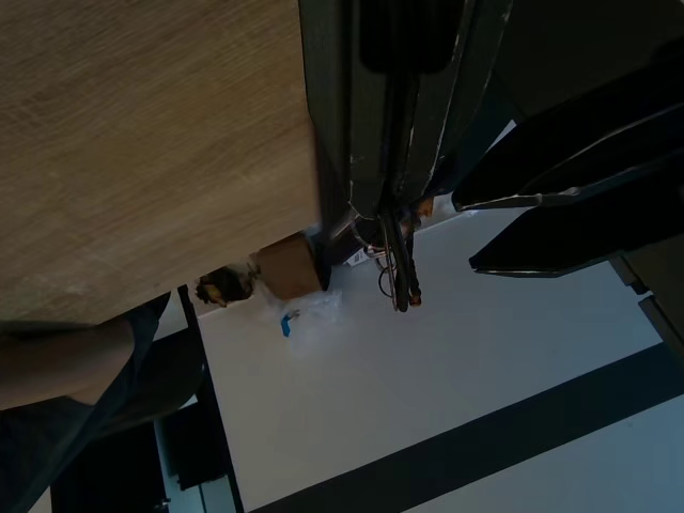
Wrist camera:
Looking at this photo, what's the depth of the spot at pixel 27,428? approx. 47.8 centimetres
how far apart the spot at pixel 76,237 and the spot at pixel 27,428 approx. 29.7 centimetres
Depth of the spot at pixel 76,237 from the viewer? approx. 32.7 centimetres
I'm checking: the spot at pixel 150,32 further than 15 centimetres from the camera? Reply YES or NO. YES
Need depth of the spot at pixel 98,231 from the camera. approx. 32.8 centimetres
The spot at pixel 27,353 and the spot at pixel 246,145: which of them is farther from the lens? the spot at pixel 27,353
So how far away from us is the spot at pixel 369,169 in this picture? approx. 8.0 centimetres
